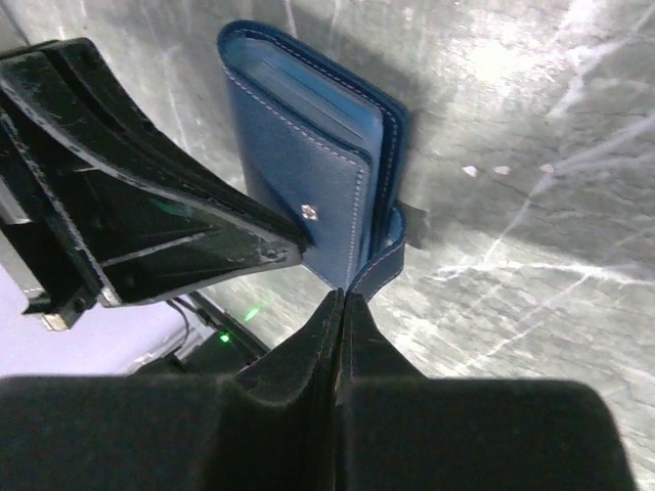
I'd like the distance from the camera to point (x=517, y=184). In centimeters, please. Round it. Approximately 12cm.
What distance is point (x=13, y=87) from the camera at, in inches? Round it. Approximately 6in.
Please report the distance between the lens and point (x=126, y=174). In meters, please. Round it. Approximately 0.17m.
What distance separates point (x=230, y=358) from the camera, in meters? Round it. Approximately 0.56m.
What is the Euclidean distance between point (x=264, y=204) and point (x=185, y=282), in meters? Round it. Approximately 0.05m.
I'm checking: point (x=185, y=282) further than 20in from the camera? No.
